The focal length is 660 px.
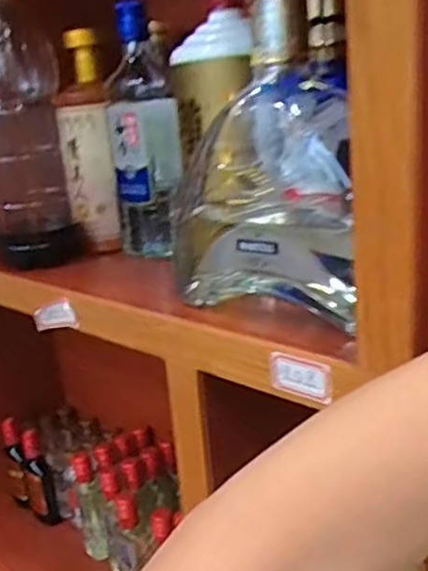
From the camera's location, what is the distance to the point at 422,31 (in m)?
0.30

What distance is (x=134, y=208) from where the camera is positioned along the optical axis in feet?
2.25

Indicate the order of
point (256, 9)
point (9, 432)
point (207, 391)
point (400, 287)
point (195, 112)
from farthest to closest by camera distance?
point (9, 432)
point (195, 112)
point (207, 391)
point (256, 9)
point (400, 287)

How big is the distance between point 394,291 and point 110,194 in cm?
41.1

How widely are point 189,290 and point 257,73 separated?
0.17 m

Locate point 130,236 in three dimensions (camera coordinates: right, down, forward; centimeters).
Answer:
(-8.7, -5.0, 68.7)

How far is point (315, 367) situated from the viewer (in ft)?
1.29

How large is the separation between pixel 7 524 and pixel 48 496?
0.12m

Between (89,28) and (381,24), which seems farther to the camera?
(89,28)

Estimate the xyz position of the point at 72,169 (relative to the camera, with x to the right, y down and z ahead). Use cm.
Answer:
(-14.8, -12.1, 69.0)

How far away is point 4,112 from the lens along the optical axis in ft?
2.12

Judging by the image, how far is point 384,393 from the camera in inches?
9.38

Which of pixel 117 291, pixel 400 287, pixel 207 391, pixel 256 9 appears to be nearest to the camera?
pixel 400 287

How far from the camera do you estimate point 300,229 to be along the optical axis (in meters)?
0.42

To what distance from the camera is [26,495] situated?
104.1cm

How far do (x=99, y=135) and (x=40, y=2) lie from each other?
0.440 ft

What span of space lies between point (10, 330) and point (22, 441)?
20.0 centimetres

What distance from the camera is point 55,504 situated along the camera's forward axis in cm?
104.4

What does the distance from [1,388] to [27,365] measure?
8.7 cm

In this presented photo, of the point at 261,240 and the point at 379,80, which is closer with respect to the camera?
the point at 379,80

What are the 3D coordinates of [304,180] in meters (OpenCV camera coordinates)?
(0.061, -0.071, 0.455)

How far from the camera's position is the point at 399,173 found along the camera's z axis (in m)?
0.32

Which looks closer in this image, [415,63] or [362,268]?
[415,63]
